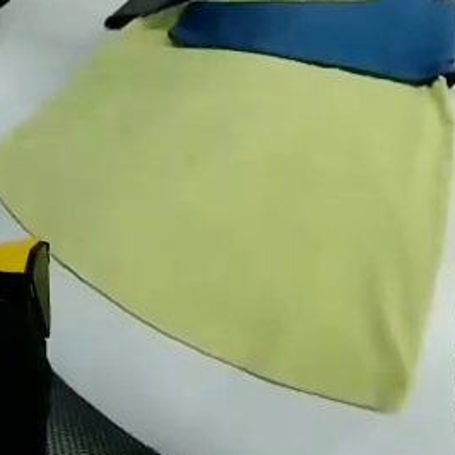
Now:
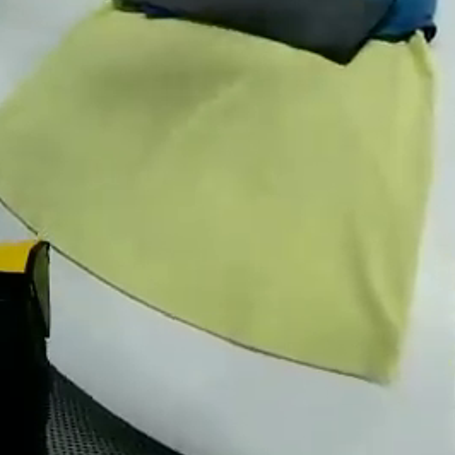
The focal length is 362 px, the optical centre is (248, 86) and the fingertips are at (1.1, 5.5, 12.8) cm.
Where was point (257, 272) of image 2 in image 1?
[273, 305]
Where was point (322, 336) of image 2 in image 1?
[334, 367]
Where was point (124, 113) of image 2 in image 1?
[144, 137]
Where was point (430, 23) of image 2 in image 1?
[452, 68]
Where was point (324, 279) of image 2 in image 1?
[337, 311]
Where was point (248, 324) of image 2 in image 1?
[261, 354]
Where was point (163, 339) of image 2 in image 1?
[175, 364]
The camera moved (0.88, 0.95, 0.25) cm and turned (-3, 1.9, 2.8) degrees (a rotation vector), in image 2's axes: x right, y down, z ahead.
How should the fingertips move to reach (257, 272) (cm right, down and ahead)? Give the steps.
In image 1: (273, 305)
Lens distortion: too large to triangulate
Depth by eye ≈ 16.6 cm
Right of the camera ≈ 0.5 cm
Down from the camera ≈ 9.4 cm
From the fingertips = (right, down, depth) - fingertips = (0.5, 9.4, 16.6) - (1.1, 5.5, 12.8) = (-0.6, 3.9, 3.8) cm
Between the fingers? no
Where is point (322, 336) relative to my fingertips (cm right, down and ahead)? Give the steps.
In image 1: (334, 367)
Lens distortion: too large to triangulate
Depth by eye ≈ 13.6 cm
Right of the camera ≈ 3.4 cm
Down from the camera ≈ 11.6 cm
From the fingertips = (right, down, depth) - fingertips = (3.4, 11.6, 13.6) - (1.1, 5.5, 12.8) = (2.3, 6.1, 0.8) cm
Between the fingers? no
